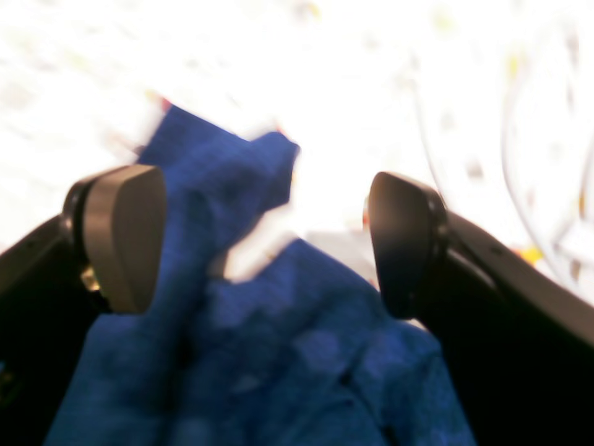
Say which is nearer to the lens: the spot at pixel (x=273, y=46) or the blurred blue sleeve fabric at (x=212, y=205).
blurred blue sleeve fabric at (x=212, y=205)

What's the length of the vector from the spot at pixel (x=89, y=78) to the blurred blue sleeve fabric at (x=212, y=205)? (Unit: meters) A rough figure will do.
0.11

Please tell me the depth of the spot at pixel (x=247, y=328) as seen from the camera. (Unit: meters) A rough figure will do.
0.15

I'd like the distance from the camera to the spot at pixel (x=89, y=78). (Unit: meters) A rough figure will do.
0.17

